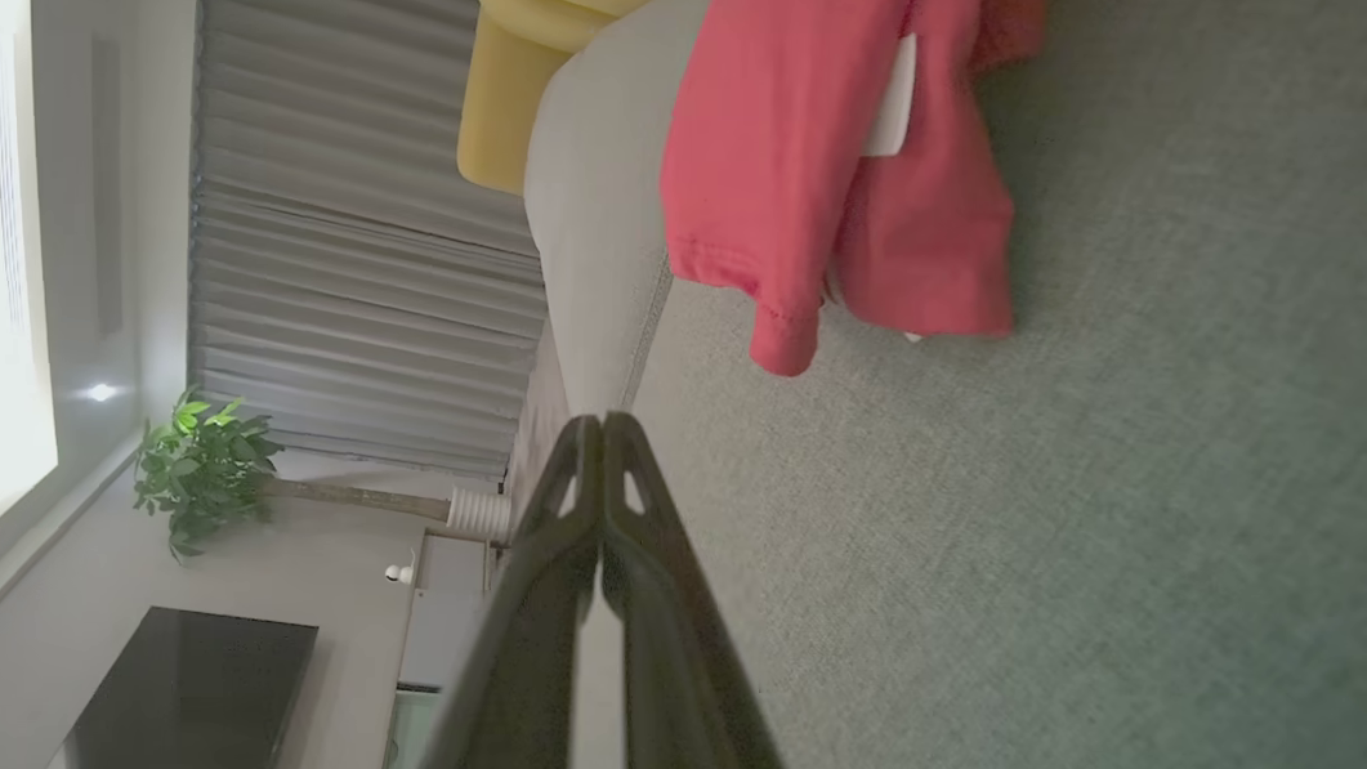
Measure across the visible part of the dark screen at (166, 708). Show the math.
Actual span ≈ 72.8 cm
Endpoints: (90, 699), (287, 723)
Span in pixels = √((287 − 90)² + (723 − 699)²) = 198 px
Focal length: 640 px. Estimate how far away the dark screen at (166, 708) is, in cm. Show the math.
Depth = focal length × actual span ÷ span in pixels = 640 × 72.8 ÷ 198 = 235.3 cm
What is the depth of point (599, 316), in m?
0.693
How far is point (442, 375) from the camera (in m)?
4.077
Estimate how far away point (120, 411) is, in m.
3.687
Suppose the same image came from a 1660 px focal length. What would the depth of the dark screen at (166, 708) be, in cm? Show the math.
Depth = focal length × actual span ÷ span in pixels = 1660 × 72.8 ÷ 198 = 610.3 cm
